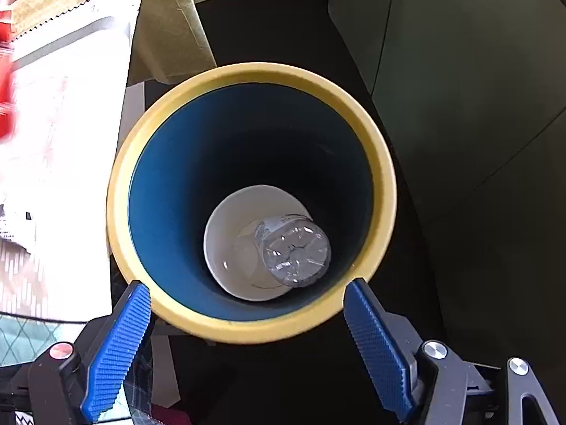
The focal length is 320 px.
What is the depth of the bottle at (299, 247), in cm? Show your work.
Actual size ≈ 6.3 cm
Opposite edges: (261, 260), (327, 238)
Apparent size = √((327 - 261)² + (260 - 238)²) = 70 px
Distance from the camera = focal length · actual size / apparent size = 320 · 6.3 / 70 = 28.8 cm
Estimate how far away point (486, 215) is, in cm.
41.8
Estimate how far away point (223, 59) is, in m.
1.093
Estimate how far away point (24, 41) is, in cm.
30.9
